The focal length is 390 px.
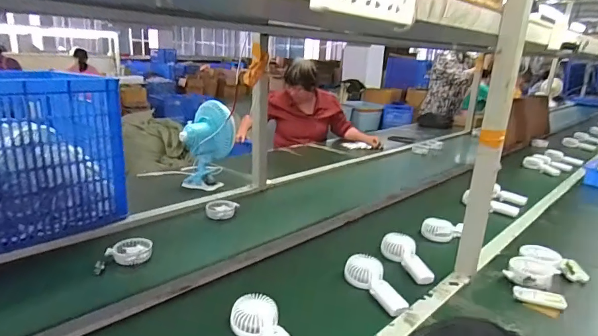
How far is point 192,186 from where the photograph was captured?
150.8cm

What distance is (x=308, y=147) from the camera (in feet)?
8.40

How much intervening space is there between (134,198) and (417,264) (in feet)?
3.88

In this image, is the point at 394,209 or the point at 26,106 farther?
the point at 394,209

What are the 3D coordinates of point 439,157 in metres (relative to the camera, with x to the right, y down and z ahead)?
(0.876, -0.064, 2.436)

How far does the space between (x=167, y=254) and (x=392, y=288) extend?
56.9 cm

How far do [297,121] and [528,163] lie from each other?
141.5cm

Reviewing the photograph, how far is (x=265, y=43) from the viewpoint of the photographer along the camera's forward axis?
1.42m

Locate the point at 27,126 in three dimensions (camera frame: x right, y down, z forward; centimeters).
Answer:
(-66.8, -10.2, 94.3)

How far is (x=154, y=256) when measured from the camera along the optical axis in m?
0.99

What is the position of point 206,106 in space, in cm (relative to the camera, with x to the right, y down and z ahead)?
(-37.5, -25.0, 155.9)

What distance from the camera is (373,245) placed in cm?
110.8

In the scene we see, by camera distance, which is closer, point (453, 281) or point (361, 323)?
point (361, 323)

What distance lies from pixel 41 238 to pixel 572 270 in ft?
4.49

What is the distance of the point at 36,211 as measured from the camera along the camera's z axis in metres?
0.99

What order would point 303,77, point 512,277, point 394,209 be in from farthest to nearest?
point 303,77, point 394,209, point 512,277

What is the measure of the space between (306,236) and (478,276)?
0.47 metres

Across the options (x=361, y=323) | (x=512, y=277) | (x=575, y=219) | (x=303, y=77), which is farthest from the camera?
(x=303, y=77)

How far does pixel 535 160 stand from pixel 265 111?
1.73m

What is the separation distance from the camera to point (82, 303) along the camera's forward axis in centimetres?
84.8

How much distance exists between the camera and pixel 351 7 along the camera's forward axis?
1.382 feet

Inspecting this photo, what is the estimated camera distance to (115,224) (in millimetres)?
1120

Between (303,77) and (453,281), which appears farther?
(303,77)
